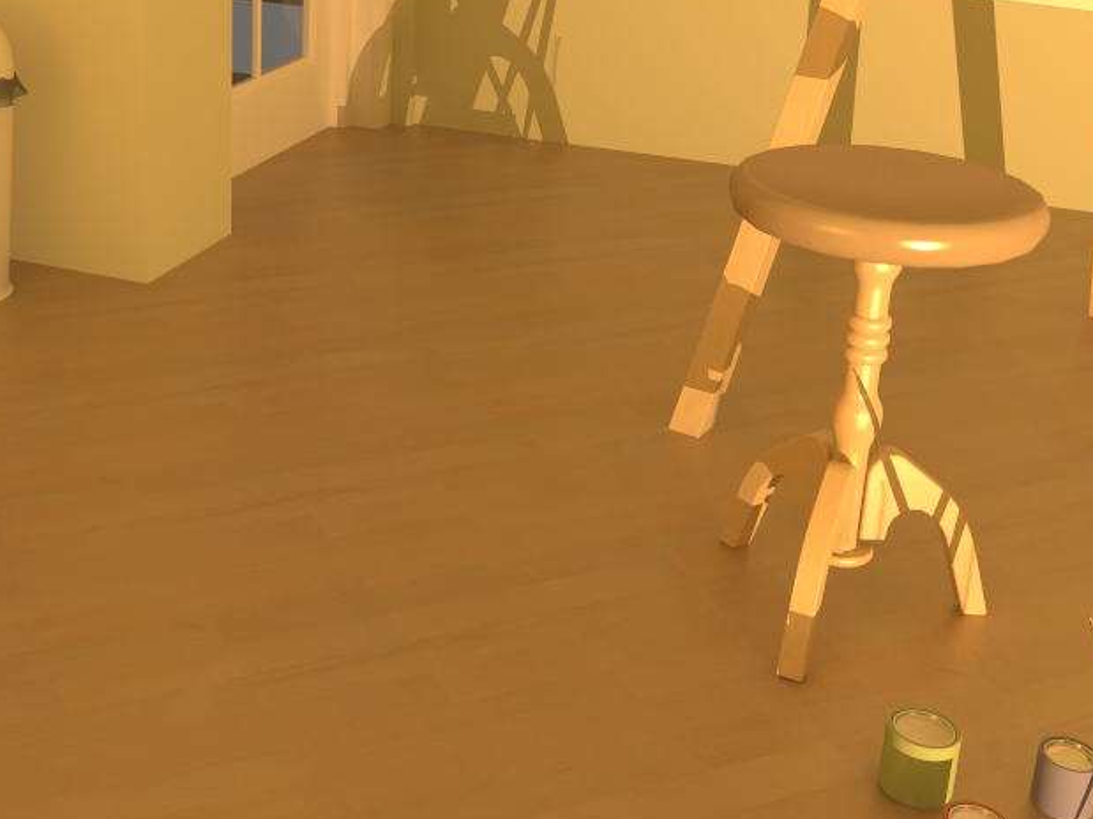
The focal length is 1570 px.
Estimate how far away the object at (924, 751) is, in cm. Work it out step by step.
Edge pixels: (919, 707), (919, 807)
Real size ~ 10.2 cm
Size in pixels = 807 - 707 = 100 px
Depth = focal length * real size / size in pixels = 1570 * 10.2 / 100 = 160.1 cm
